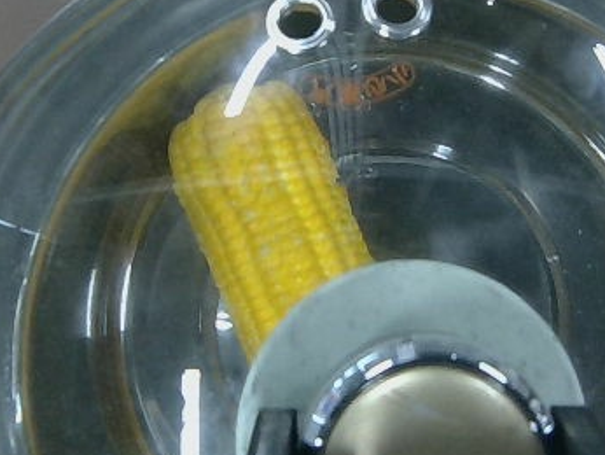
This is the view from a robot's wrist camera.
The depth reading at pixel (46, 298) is 22.1 centimeters.
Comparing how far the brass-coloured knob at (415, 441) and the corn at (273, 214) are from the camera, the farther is the corn.
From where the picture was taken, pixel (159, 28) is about 20.5 centimeters away.
